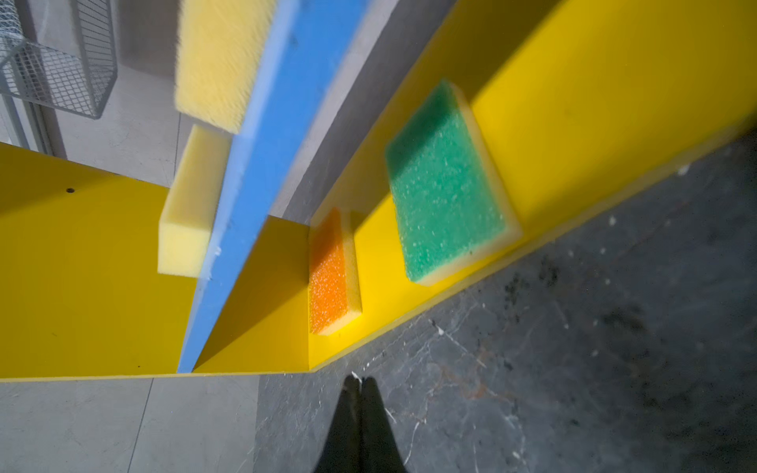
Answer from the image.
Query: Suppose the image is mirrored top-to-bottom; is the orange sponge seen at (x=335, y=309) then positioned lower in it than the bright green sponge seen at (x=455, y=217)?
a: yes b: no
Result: b
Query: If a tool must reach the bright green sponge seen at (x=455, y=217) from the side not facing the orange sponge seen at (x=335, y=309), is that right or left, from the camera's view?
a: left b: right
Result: b
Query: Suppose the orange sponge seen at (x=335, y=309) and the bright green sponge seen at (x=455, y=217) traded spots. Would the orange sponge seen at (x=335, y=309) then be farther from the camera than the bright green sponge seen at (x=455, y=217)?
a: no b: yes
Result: a
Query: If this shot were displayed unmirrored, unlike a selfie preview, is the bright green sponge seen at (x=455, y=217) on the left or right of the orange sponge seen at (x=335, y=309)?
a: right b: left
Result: a
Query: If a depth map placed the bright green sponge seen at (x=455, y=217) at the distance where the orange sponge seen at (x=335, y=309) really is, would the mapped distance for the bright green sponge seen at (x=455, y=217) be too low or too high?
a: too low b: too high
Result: b
